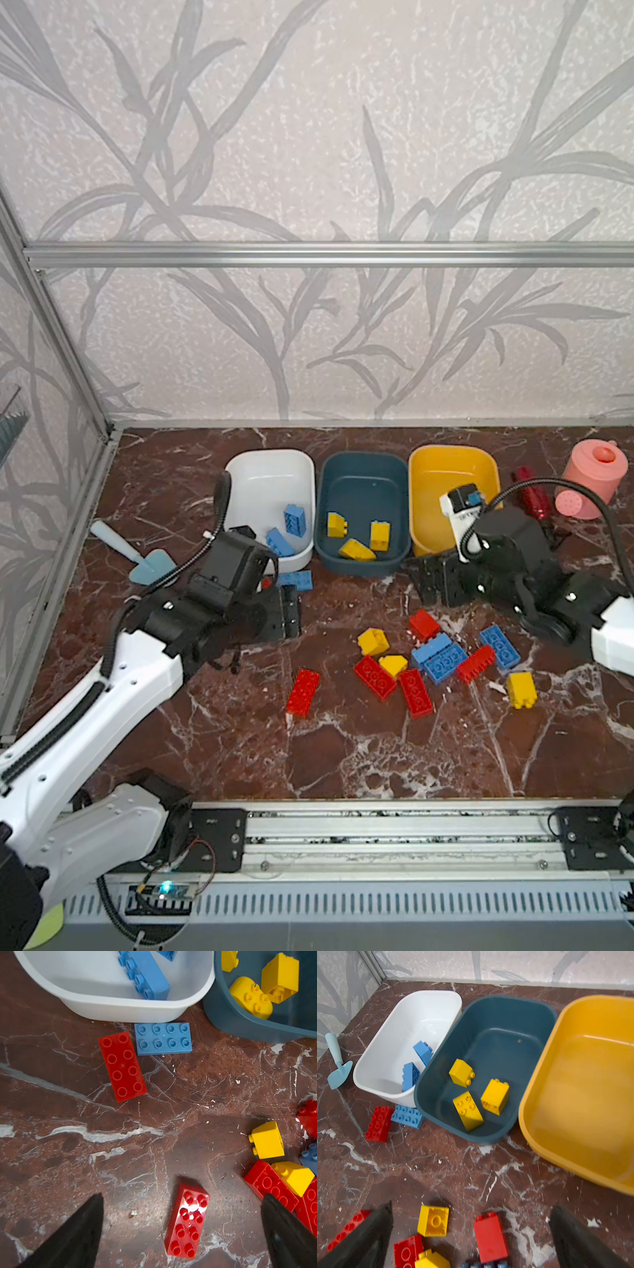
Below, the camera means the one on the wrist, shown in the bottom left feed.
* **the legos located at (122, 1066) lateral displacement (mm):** 58 left
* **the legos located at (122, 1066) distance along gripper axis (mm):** 127
